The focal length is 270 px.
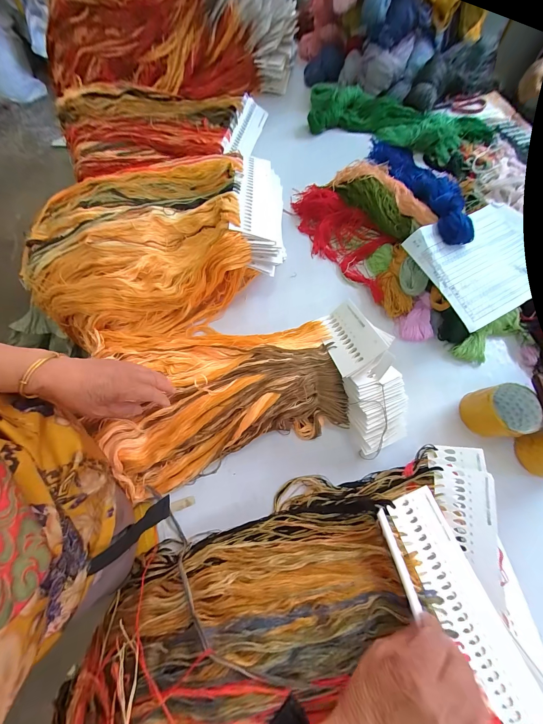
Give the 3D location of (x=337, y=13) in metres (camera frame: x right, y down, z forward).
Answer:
(0.176, -0.925, 0.724)

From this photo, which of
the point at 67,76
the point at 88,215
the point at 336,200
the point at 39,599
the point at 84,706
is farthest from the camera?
the point at 67,76

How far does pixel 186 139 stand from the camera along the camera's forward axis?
0.713m

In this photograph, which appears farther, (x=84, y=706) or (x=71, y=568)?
(x=84, y=706)

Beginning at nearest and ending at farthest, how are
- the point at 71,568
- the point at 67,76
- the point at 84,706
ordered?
the point at 71,568
the point at 84,706
the point at 67,76

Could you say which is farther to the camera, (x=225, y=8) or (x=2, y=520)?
(x=225, y=8)

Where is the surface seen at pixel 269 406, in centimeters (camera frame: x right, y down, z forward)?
(-0.3, 6.9, 42.9)

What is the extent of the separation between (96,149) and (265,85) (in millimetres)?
522

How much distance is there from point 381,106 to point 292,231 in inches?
18.53

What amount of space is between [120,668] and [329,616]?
0.846 ft

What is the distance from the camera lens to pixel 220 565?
0.386 m

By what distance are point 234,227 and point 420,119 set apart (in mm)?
671

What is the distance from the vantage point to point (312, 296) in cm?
59.9

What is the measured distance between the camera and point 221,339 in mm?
533

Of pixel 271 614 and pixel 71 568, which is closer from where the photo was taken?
pixel 71 568

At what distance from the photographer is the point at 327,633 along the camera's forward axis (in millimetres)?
319

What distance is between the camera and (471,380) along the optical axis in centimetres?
52.6

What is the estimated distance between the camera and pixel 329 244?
63.1cm

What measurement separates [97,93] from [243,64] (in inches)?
16.30

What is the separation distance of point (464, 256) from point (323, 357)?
0.335 m

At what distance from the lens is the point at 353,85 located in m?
0.758

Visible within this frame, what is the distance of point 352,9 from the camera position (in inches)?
28.03

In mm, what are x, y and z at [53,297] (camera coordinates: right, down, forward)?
(-433, -128, 542)
